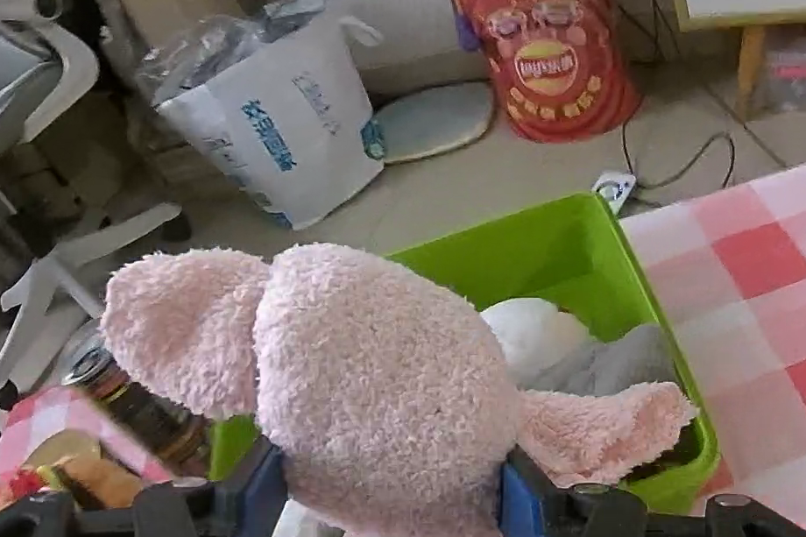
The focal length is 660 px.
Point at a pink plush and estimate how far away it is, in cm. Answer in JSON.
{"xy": [386, 392], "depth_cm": 12.6}
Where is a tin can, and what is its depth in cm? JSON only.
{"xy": [172, 432], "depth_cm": 39.0}
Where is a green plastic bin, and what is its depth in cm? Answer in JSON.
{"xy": [566, 250], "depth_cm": 40.6}
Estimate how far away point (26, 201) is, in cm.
151.3
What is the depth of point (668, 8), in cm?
92.2
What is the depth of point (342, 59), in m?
1.097
